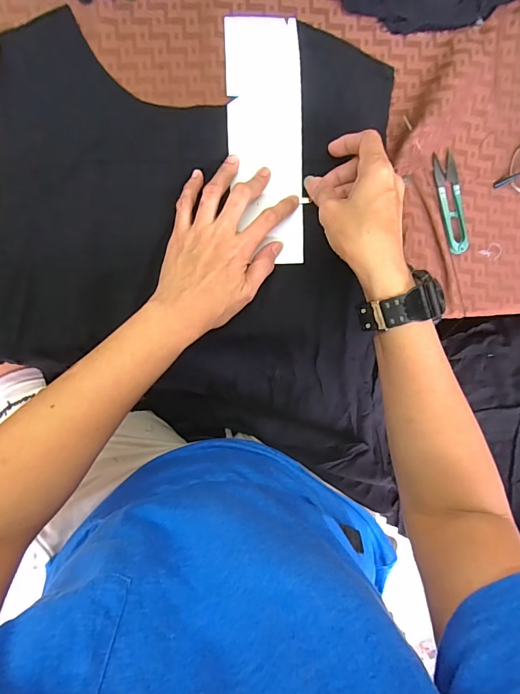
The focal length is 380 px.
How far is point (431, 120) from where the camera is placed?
1.226 ft

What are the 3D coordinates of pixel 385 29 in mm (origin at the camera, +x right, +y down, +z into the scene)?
(125, -316, 382)

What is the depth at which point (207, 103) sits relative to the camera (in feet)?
1.22

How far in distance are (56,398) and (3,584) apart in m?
0.13

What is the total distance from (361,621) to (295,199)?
341 mm

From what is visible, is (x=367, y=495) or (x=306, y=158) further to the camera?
(x=367, y=495)

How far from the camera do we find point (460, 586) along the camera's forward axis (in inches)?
9.81

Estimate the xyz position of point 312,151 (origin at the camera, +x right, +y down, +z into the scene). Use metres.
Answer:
(0.052, -0.193, 0.379)

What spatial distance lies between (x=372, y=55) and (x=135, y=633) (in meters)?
0.52

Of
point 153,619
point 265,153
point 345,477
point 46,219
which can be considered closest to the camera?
point 153,619

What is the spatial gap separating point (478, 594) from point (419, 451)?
0.10 meters

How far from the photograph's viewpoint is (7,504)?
0.26m

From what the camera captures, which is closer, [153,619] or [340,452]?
[153,619]

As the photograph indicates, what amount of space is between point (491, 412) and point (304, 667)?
0.42m

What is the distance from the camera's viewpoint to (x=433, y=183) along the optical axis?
39.0cm

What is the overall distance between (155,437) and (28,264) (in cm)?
26.7

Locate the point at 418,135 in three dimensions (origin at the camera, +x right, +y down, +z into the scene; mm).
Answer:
(154, -207, 375)

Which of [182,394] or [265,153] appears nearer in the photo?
[265,153]

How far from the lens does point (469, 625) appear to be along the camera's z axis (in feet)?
0.72

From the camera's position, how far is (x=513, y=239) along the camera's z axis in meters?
0.41

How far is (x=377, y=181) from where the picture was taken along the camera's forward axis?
12.32 inches

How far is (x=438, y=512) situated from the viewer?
0.994ft

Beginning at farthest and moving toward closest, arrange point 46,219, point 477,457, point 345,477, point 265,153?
point 345,477, point 265,153, point 46,219, point 477,457
